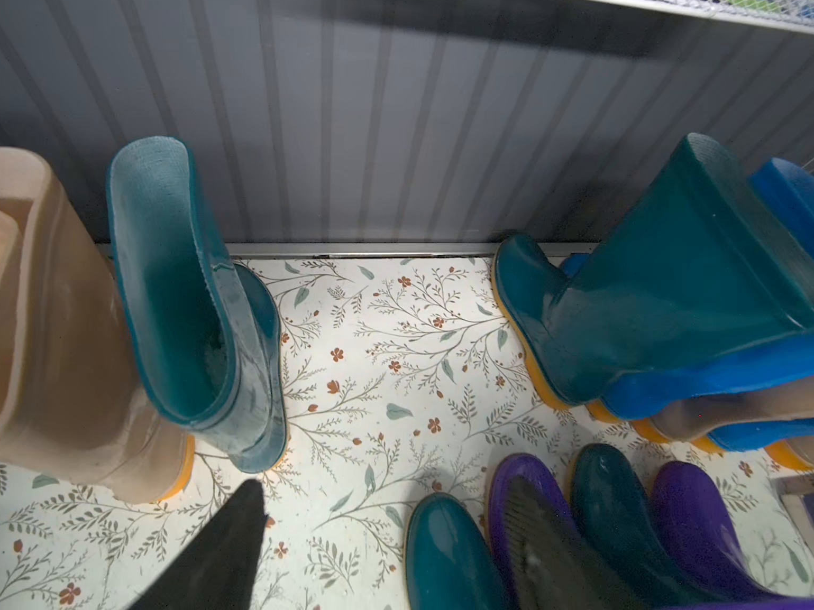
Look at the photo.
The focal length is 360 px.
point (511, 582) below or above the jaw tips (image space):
Below.
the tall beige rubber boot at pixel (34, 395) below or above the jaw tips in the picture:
Above.
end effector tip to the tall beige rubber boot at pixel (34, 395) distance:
14.7 centimetres.
